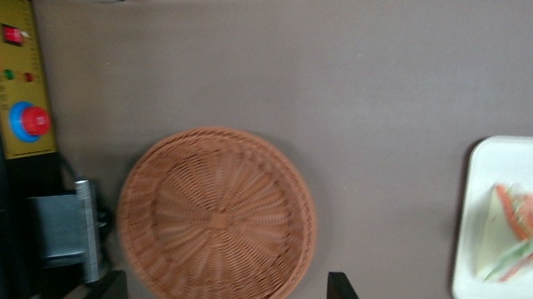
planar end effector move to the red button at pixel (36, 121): 29.1 cm to the left; 6.2 cm up
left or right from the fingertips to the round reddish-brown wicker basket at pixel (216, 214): left
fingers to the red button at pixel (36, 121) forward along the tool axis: 32.2 cm
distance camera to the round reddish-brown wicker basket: 52.4 cm
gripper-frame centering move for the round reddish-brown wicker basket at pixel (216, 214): 4.6 cm to the left; 8.1 cm down
